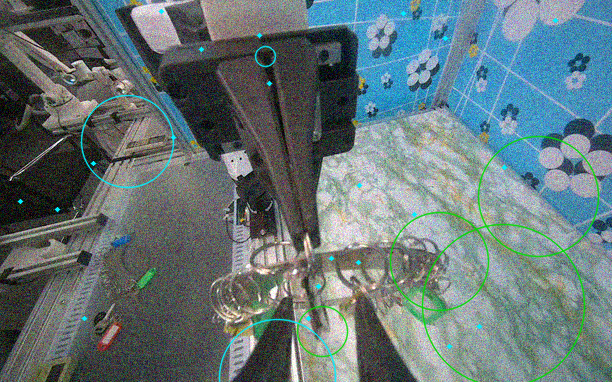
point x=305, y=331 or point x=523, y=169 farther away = point x=523, y=169
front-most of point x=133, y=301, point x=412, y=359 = point x=412, y=359
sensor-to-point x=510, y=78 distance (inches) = 25.1
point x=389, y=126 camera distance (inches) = 32.1
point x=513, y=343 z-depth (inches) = 16.0
